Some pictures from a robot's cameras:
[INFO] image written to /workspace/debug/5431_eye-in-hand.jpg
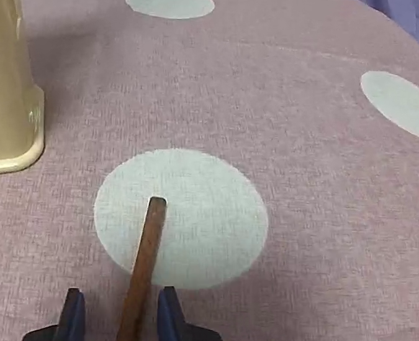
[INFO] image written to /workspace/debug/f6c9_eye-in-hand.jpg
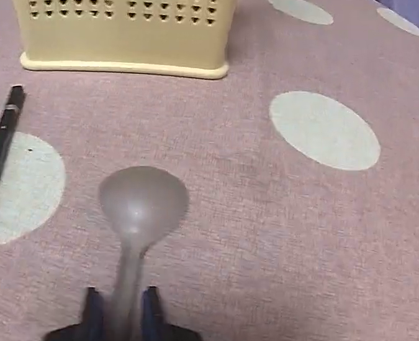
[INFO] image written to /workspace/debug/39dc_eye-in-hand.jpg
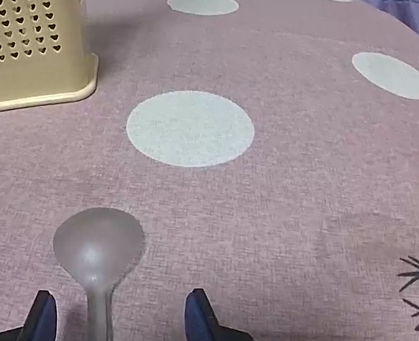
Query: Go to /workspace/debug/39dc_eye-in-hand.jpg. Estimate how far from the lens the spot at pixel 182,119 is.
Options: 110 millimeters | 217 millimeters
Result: 217 millimeters
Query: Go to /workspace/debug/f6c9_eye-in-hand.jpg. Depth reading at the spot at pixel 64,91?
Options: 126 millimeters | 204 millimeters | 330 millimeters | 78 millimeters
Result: 204 millimeters
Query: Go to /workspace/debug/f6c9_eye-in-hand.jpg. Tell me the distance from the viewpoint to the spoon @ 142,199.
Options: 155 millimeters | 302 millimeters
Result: 155 millimeters
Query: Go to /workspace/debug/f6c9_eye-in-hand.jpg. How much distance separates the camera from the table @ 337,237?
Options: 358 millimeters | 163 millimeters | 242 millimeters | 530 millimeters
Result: 163 millimeters
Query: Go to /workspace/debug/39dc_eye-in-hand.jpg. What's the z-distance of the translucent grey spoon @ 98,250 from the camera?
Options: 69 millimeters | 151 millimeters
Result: 151 millimeters
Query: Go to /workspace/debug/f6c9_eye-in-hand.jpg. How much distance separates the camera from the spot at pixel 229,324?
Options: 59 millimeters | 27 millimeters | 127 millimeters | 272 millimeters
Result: 127 millimeters
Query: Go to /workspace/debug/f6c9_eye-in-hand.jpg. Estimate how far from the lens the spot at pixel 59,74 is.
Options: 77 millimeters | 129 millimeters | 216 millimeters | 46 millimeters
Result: 216 millimeters
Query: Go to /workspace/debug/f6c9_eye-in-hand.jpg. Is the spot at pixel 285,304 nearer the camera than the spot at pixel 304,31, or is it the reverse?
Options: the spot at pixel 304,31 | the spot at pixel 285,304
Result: the spot at pixel 285,304
